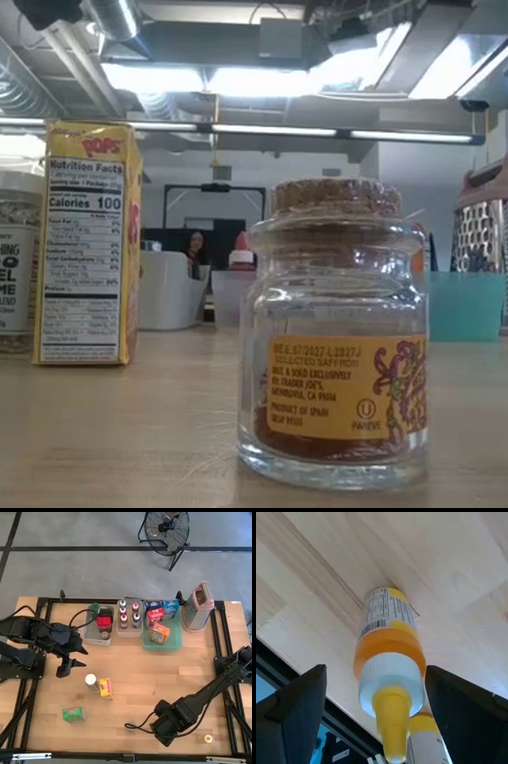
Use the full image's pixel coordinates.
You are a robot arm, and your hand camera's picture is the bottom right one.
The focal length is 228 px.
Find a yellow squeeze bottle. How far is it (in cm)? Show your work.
Location: (389, 645)
Edges: (359, 681), (425, 668)
Span in the image = √((425 − 359)² + (681 − 668)²) = 67 px
Real span ≈ 3.0 cm
Distance from the camera = focal length × real span ÷ span in the image = 228 × 3.0 ÷ 67 = 10.2 cm
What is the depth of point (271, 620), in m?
0.190
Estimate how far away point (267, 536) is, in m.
0.156
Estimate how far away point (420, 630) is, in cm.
18.3
